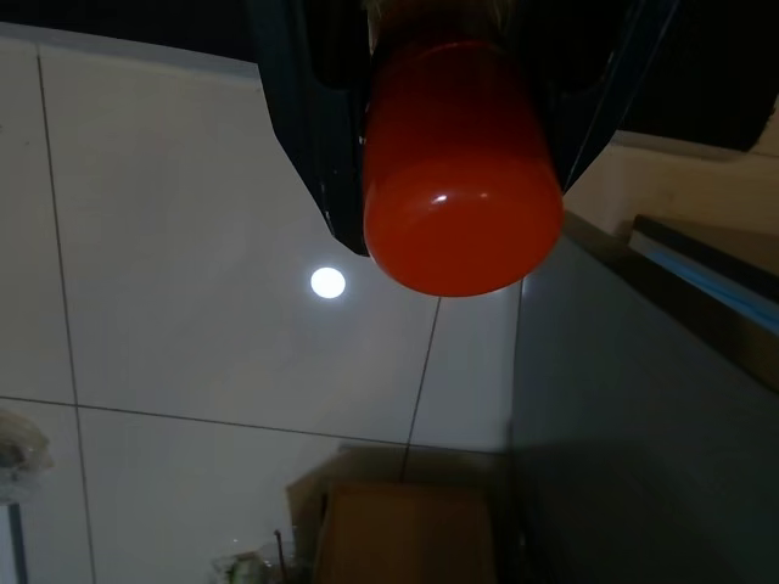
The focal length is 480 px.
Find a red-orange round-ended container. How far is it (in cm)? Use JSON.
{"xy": [463, 169], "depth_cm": 6.0}
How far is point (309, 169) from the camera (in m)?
0.074
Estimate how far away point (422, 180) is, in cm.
6.1
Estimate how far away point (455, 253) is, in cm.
6.7
